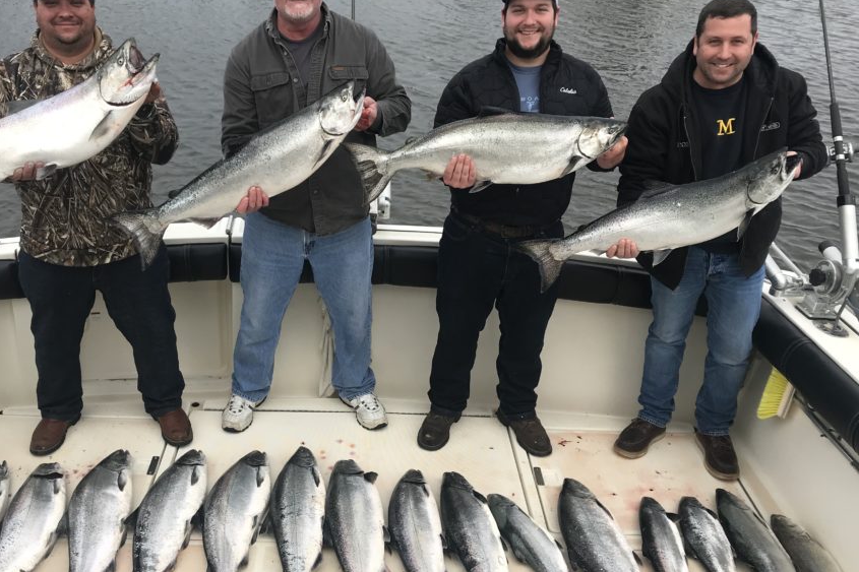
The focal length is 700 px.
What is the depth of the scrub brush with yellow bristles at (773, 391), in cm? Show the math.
Edges: (777, 370), (760, 419)
Actual size ≈ 26.4 cm
Size in pixels = sqrt((777 - 760)^2 + (419 - 370)^2) = 52 px
Depth = focal length * actual size / size in pixels = 700 * 26.4 / 52 = 355.4 cm
